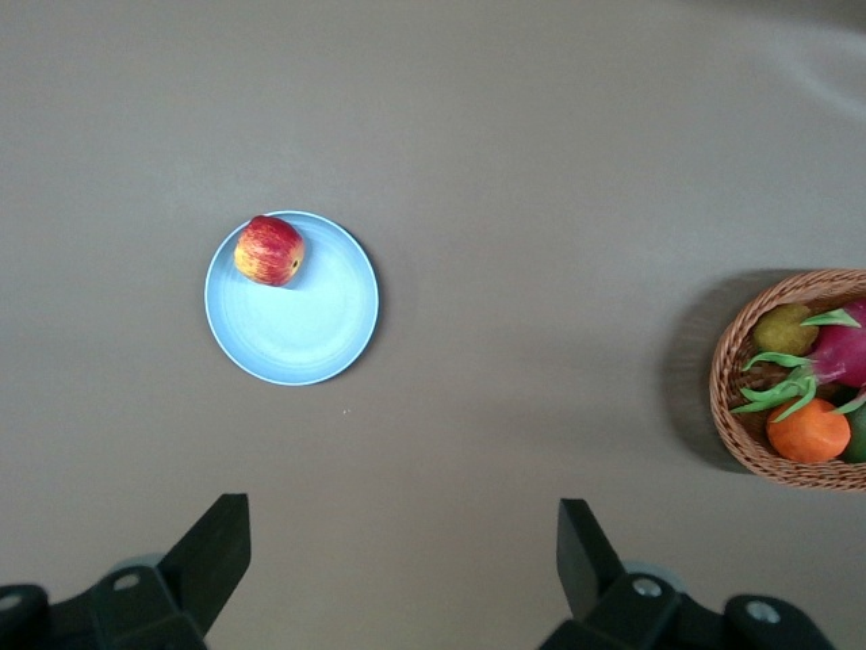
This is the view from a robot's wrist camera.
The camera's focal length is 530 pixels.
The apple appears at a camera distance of 54.7 cm.
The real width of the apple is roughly 6.8 cm.
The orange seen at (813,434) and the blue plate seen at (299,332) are 57.9 cm apart.
